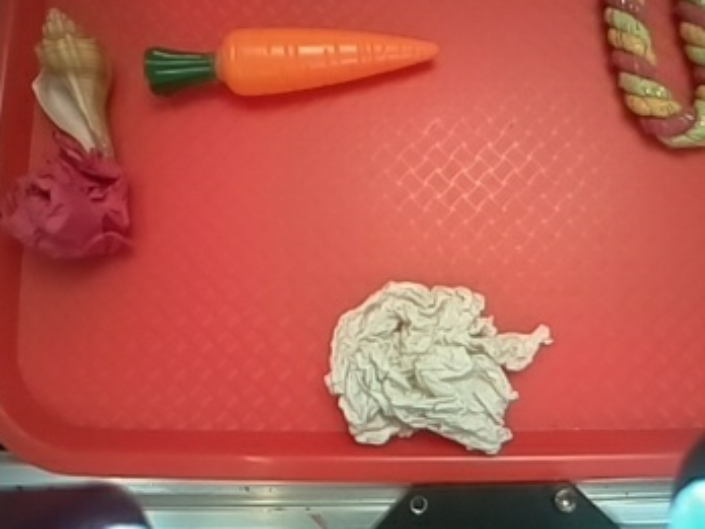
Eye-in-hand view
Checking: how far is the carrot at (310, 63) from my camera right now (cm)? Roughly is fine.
29
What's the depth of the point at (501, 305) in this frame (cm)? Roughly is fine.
29
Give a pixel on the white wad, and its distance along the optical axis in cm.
(420, 365), 27 cm
